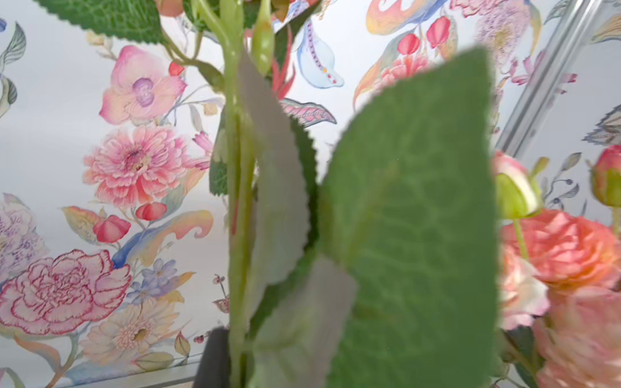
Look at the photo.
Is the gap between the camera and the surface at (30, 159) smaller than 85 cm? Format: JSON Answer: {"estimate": true}
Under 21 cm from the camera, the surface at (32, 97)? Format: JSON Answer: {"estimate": false}
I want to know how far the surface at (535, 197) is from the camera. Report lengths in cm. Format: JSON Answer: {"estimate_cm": 21.8}
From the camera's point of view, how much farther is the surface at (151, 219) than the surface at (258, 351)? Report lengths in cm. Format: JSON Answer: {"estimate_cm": 39.9}
